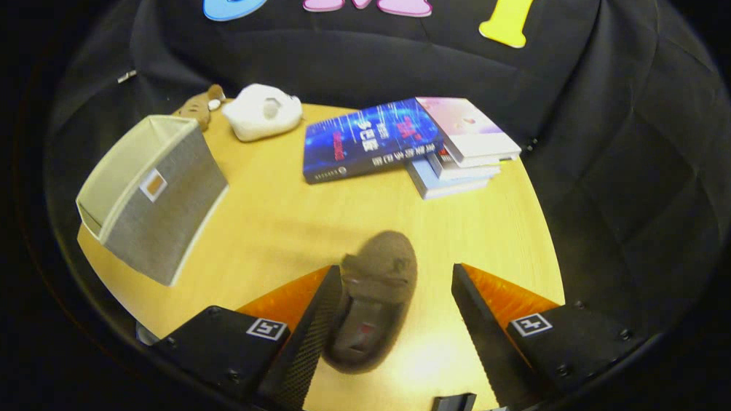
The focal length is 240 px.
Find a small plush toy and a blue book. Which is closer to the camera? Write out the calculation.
Small plush toy: pixel (202, 103), depth ≈ 52.2 cm
Blue book: pixel (364, 141), depth ≈ 44.3 cm
Comparison: 44.3 < 52.2
Closer: blue book
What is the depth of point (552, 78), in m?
0.650
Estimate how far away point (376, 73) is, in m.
0.659
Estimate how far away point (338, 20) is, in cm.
51.5
